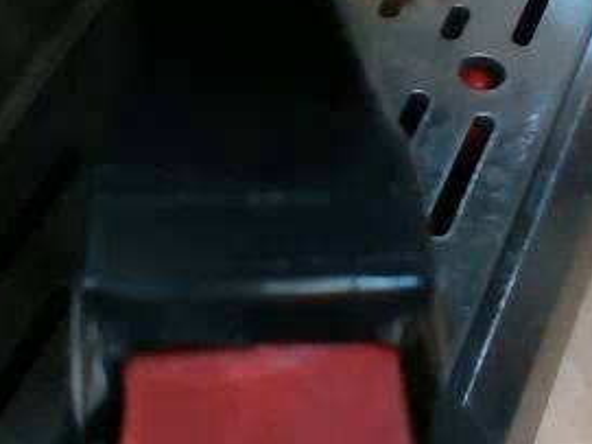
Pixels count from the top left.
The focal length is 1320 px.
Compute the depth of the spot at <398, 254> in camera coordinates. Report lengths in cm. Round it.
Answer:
approx. 9 cm
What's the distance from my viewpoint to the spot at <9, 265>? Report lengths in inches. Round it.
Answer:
approx. 11 in
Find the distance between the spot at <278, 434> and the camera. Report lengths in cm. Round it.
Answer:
approx. 9 cm
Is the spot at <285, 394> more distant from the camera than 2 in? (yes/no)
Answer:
yes
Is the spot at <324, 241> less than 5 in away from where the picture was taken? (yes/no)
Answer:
yes
